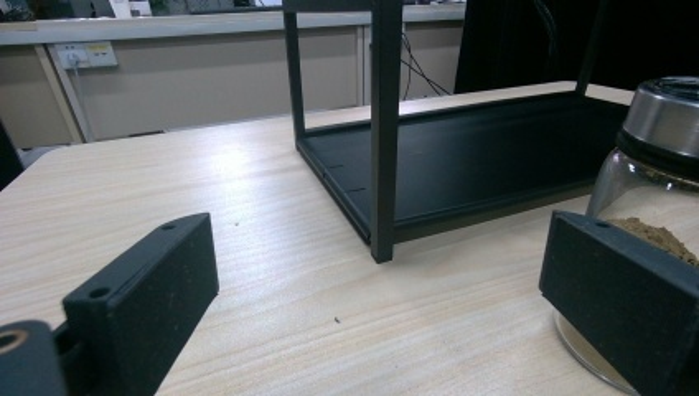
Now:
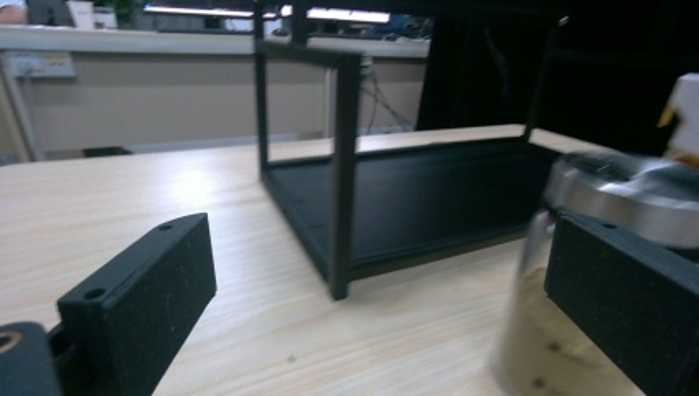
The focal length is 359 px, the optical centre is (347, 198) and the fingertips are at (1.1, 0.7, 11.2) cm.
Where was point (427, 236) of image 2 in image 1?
[476, 195]
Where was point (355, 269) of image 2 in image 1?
[398, 230]
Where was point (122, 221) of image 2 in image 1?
[167, 193]
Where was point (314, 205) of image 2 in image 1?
[352, 169]
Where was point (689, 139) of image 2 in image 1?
out of view
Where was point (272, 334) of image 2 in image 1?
[316, 296]
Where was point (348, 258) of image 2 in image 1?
[391, 220]
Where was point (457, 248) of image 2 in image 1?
[509, 207]
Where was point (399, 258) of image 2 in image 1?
[444, 219]
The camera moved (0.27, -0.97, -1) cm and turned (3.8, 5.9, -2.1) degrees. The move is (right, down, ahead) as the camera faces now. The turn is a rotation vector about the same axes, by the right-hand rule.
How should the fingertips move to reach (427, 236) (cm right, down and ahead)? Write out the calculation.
In image 1: (476, 195)
Lens distortion: small
Without the rotation = (476, 195) rotated by (-3.8, -5.9, 2.1) degrees = (435, 223)
Shift in y = 223 - 236 = -13 px
Pixels from centre = 223 - 198 = 25 px
Depth = (focal length · move down - pixels from centre · move ahead) / shift = (359 · (-0.97) - 25 · (-1)) / (-13) = (-348.23 - (-25)) / (-13) = -323.23 / (-13) = 24.9 cm
Right of the camera = (x - centre x) · depth / focal length = (427 - 347) · 24.9 / 359 = 5.5 cm
Down from the camera = (y - centre y) · depth / focal length = (236 - 198) · 24.9 / 359 = 2.6 cm
Offset = (right, down, depth) - fingertips = (5.5, 2.6, 24.9) - (1.1, 0.7, 11.2) = (4.4, 1.9, 13.7) cm
Would the fingertips close on that exact spot? no
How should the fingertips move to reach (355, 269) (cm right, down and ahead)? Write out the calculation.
In image 1: (398, 230)
Lens distortion: small
Without the rotation = (398, 230) rotated by (-3.8, -5.9, 2.1) degrees = (359, 255)
Shift in y = 255 - 269 = -14 px
Pixels from centre = 255 - 198 = 57 px
Depth = (focal length · move down - pixels from centre · move ahead) / shift = (359 · (-0.97) - 57 · (-1)) / (-14) = (-348.23 - (-57)) / (-14) = -291.23 / (-14) = 20.8 cm
Right of the camera = (x - centre x) · depth / focal length = (355 - 347) · 20.8 / 359 = 0.5 cm
Down from the camera = (y - centre y) · depth / focal length = (269 - 198) · 20.8 / 359 = 4.1 cm
Offset = (right, down, depth) - fingertips = (0.5, 4.1, 20.8) - (1.1, 0.7, 11.2) = (-0.6, 3.4, 9.6) cm
Would the fingertips close on that exact spot? no
